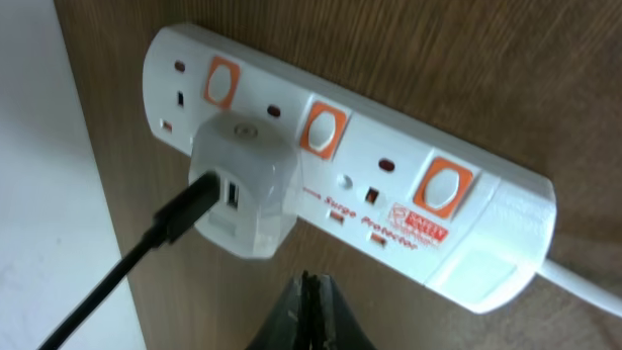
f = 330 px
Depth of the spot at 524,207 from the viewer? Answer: 12.0 cm
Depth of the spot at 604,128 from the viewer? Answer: 11.6 cm
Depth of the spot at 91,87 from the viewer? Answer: 24.5 cm
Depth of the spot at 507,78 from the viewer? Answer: 12.1 cm
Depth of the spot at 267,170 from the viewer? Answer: 12.7 cm
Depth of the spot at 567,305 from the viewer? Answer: 15.6 cm
